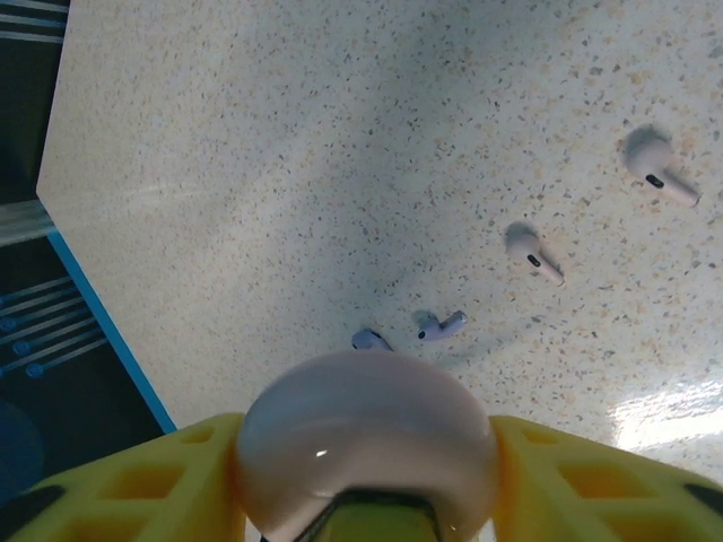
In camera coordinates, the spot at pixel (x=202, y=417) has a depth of 53 cm.
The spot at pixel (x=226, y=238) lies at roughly 38 cm from the camera.
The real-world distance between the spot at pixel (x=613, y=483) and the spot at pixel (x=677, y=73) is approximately 17 cm.
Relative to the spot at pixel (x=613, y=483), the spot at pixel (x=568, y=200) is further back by 14 cm.
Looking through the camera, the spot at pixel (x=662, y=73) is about 18 cm away.
